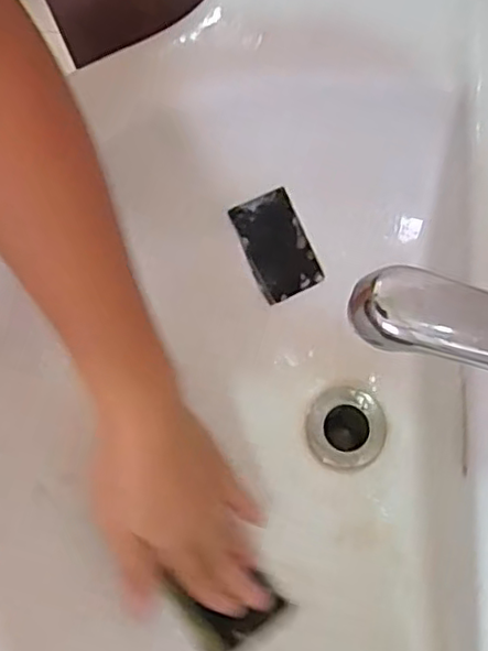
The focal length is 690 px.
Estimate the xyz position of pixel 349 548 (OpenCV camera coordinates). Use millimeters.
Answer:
(75, 152, 496)

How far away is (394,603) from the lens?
46.9 centimetres

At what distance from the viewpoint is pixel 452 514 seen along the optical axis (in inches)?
19.42

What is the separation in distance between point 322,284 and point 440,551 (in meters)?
0.203

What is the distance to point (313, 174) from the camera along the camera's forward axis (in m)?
0.490

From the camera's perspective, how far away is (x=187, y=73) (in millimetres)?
451

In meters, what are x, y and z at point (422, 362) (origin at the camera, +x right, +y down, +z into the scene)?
(0.137, 0.026, 0.523)

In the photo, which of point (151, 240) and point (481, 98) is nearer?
point (481, 98)

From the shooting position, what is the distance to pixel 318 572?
19.11 inches

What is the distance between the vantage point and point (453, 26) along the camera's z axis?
16.72 inches

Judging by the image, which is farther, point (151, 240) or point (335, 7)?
point (151, 240)

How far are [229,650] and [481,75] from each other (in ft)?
1.293

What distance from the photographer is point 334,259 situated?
0.519 meters

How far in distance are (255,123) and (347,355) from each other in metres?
0.192

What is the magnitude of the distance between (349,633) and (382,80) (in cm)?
35.8

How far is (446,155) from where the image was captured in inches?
17.82

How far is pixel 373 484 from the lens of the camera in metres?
0.517

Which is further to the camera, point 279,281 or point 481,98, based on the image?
point 279,281

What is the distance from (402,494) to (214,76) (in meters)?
0.325

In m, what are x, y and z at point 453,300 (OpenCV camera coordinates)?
(0.074, -0.010, 0.238)

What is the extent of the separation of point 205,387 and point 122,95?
0.217 m
